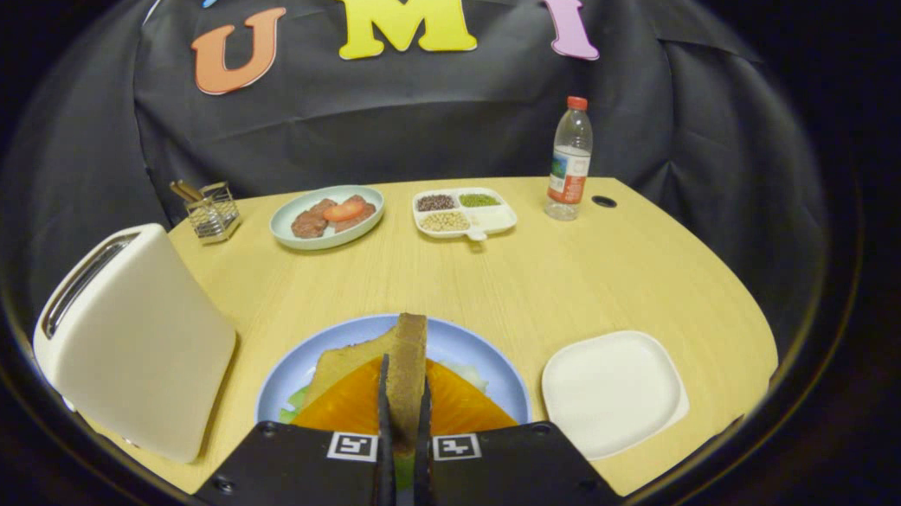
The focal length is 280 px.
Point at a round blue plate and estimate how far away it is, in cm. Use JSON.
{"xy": [476, 351], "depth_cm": 20.7}
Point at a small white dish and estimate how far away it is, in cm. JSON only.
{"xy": [497, 221], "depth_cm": 41.9}
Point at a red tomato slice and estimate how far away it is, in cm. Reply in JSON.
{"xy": [345, 208], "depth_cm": 47.8}
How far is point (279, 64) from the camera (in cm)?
52.9
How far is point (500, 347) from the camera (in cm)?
23.4
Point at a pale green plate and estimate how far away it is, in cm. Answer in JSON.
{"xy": [288, 239], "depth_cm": 39.2}
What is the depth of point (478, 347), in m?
0.21
